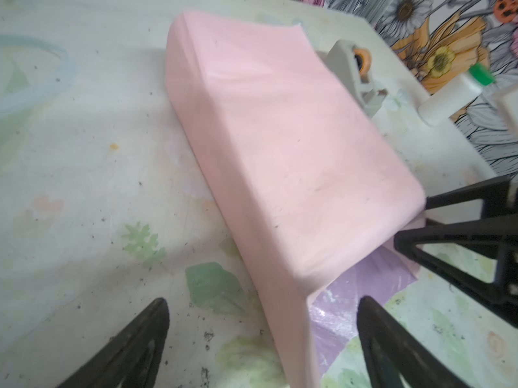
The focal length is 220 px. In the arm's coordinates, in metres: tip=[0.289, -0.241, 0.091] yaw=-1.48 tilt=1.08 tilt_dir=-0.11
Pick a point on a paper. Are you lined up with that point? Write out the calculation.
Paper: at (281, 151)
Where the gripper would land, going straight down: (223, 323)
Offset right in the image ≈ 0.012 m
Offset up in the image ≈ 0.088 m
Image right, in the arm's axes = (cos(yaw), sin(yaw)) = (cos(-1.48), sin(-1.48)) = (0.091, -0.996)
Image up, in the arm's axes = (-sin(yaw), cos(yaw)) = (0.996, 0.091)
Move = offset right * image right + offset up * image up = 0.012 * (0.091, -0.996) + 0.088 * (0.996, 0.091) = (0.089, -0.004) m
Goal = tip + move = (0.289, -0.241) + (0.089, -0.004) = (0.378, -0.245) m
Distance to move = sqrt(0.089^2 + (-0.004)^2) = 0.089 m
Lined up (within 0.02 m)? 0.089 >= 0.02, so no
